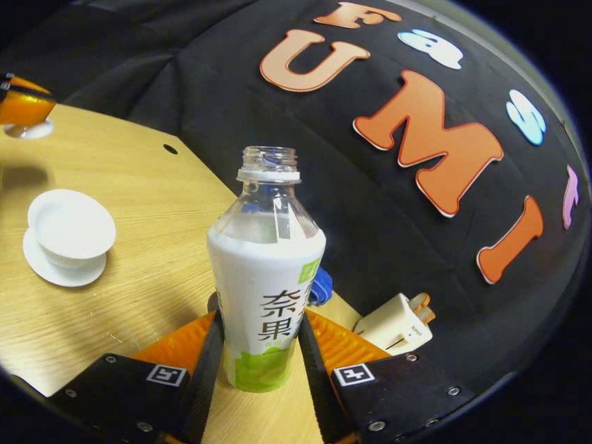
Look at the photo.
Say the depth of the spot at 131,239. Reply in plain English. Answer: Around 22.9 cm.
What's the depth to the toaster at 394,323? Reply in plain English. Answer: Around 35.2 cm.
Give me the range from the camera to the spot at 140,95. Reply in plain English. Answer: Estimated at 54.1 cm.
